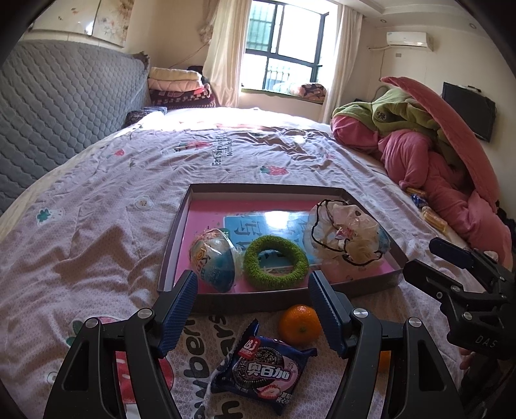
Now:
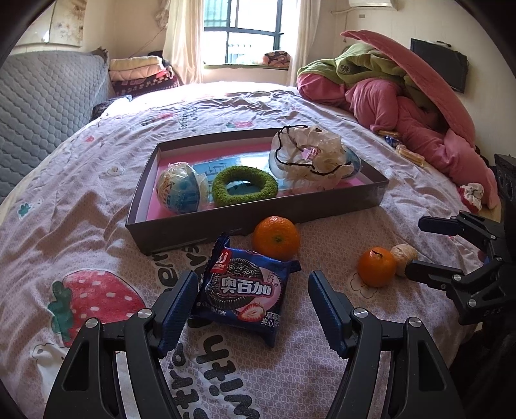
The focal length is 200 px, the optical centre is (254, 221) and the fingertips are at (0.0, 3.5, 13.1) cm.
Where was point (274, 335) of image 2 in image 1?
[284, 408]
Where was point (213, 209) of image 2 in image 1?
[247, 293]
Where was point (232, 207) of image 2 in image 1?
[264, 293]
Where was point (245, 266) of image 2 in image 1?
[271, 353]
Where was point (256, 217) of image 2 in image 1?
[285, 301]
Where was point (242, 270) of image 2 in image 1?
[267, 357]
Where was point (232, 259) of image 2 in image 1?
[260, 348]
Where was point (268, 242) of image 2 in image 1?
[293, 331]
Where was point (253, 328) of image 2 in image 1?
[268, 403]
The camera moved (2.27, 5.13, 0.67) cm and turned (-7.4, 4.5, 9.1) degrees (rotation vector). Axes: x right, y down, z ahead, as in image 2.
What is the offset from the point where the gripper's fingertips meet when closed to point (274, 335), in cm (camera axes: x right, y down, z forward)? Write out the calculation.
In image 1: (284, 408)
Lens distortion: too large to triangulate
Depth ≈ 11.4 cm
Right of the camera ≈ 1.3 cm
Down from the camera ≈ 7.4 cm
Offset = (right, down, depth) - fingertips = (1.3, 7.4, 11.4) - (0.0, 3.5, 13.1) = (1.3, 3.9, -1.7) cm
Would closing now pinch that exact spot? no
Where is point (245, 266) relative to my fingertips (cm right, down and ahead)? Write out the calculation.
In image 1: (271, 353)
Lens distortion: too large to triangulate
Depth ≈ 13.6 cm
Right of the camera = (x - centre x) * depth / focal length = (245 - 254) * 13.6 / 200 = -0.6 cm
Down from the camera = (y - centre y) * depth / focal length = (266 - 221) * 13.6 / 200 = 3.1 cm
Offset = (right, down, depth) - fingertips = (-0.6, 3.1, 13.6) - (0.0, 3.5, 13.1) = (-0.6, -0.4, 0.5) cm
Would closing now pinch that exact spot? maybe
